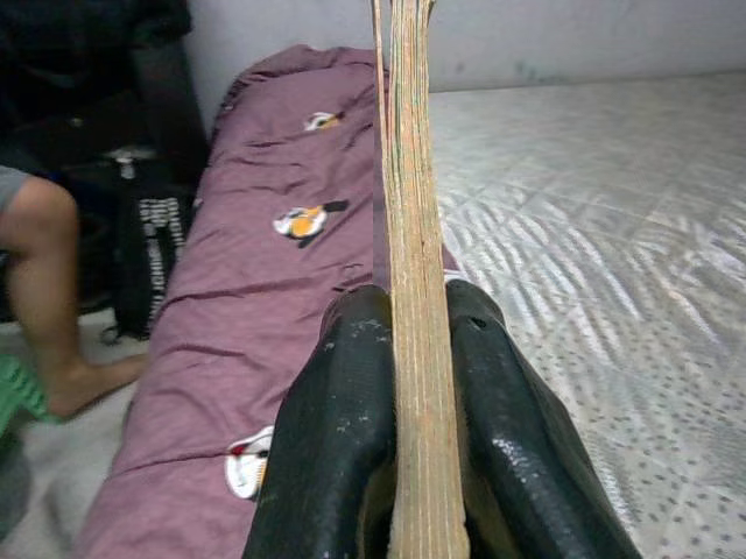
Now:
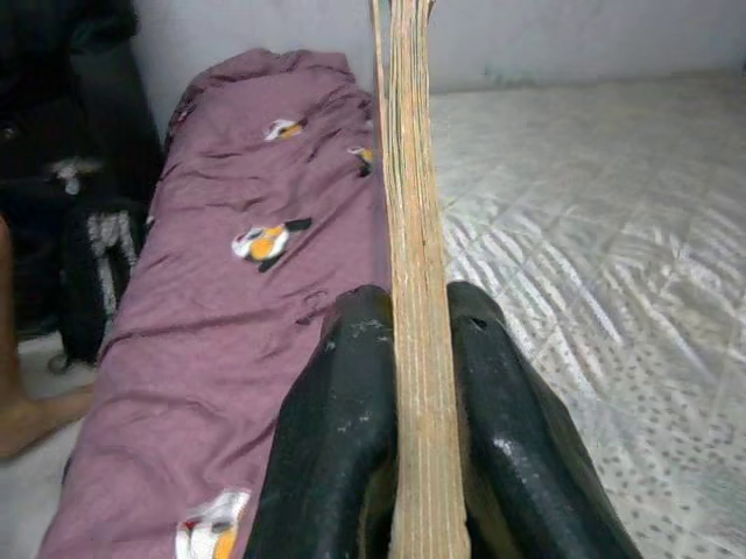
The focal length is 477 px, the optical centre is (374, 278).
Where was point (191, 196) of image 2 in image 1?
[237, 180]
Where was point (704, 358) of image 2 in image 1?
[720, 334]
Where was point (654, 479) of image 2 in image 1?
[663, 436]
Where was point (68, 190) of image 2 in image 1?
[124, 175]
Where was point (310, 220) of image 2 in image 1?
[347, 202]
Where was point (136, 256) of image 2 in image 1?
[184, 236]
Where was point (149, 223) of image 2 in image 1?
[197, 204]
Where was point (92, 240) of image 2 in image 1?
[144, 221]
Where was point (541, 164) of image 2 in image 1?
[570, 156]
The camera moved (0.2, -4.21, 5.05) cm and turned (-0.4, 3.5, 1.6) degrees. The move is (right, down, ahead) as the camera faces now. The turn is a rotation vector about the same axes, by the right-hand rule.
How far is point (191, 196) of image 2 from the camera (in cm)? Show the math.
Same point in image 1: (237, 180)
Lens distortion: small
With the camera's turn undone = (237, 180) rotated by (0.4, -3.5, -1.6) degrees = (202, 179)
Shift in y = 179 − 196 = -17 px
Pixels from centre = 179 − 278 = -99 px
Depth = (focal length × move down − pixels from centre × move ahead) ÷ shift = (477 × (-4.21) − (-99) × 5.05) ÷ (-17) = (-2008.17 − (-499.95)) ÷ (-17) = -1508.22 ÷ (-17) = 88.7 cm
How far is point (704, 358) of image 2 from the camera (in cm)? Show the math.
Same point in image 1: (720, 334)
Lens distortion: small
With the camera's turn undone = (720, 334) rotated by (0.4, -3.5, -1.6) degrees = (678, 320)
Shift in y = 320 − 358 = -38 px
Pixels from centre = 320 − 278 = 42 px
Depth = (focal length × move down − pixels from centre × move ahead) ÷ shift = (477 × (-4.21) − 42 × 5.05) ÷ (-38) = (-2008.17 − 212.1) ÷ (-38) = -2220.27 ÷ (-38) = 58.4 cm
